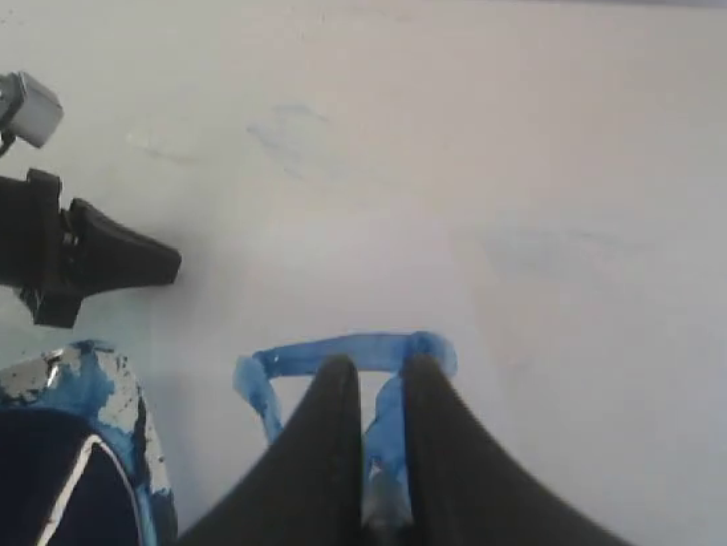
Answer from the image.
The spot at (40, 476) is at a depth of 38.9 cm.
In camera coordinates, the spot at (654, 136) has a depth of 50.3 cm.
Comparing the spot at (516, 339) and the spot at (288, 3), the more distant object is the spot at (288, 3).
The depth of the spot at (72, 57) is 62.3 cm.
